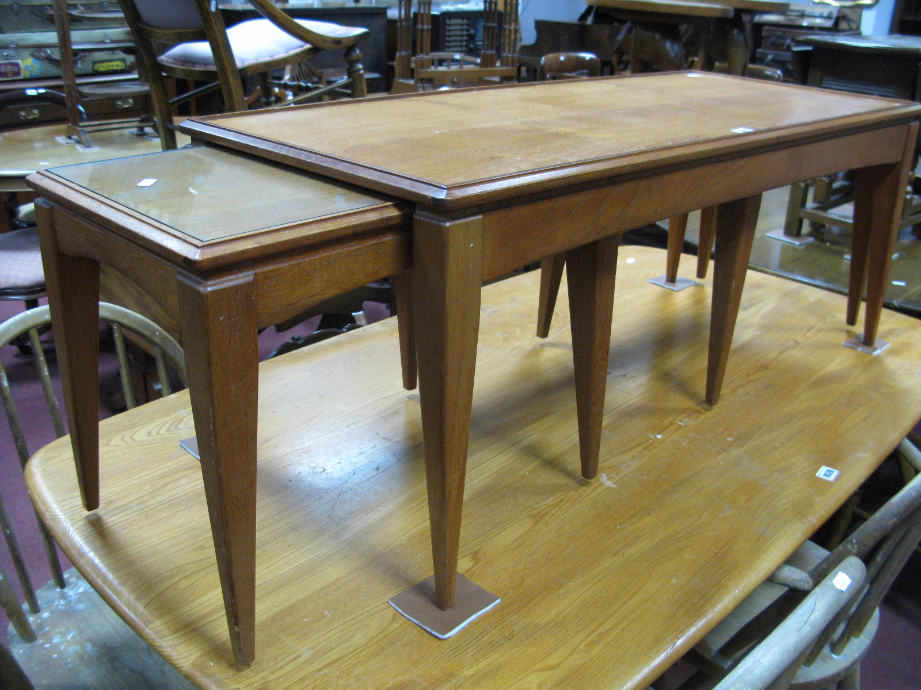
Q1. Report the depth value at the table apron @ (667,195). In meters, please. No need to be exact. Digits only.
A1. 1.28

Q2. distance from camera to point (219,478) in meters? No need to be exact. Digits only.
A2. 1.00

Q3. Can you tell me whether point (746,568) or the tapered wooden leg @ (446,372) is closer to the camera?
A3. tapered wooden leg @ (446,372)

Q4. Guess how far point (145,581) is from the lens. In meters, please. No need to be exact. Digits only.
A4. 1.21

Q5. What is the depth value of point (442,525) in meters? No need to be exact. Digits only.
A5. 1.13

